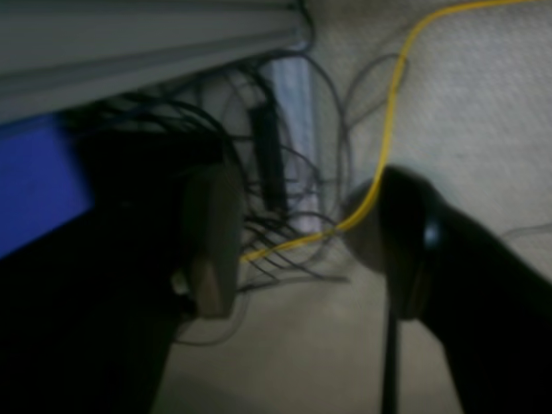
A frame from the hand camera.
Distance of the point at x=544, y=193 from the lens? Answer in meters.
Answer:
The camera is 0.626 m from the point at x=544, y=193.
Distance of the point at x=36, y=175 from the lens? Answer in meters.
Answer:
The camera is 0.166 m from the point at x=36, y=175.
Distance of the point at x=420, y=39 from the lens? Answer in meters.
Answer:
The camera is 0.588 m from the point at x=420, y=39.
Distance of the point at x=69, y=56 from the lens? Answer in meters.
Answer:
The camera is 0.220 m from the point at x=69, y=56.
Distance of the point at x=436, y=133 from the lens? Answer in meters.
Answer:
The camera is 0.645 m from the point at x=436, y=133.
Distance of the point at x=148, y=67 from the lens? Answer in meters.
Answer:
The camera is 0.277 m from the point at x=148, y=67.
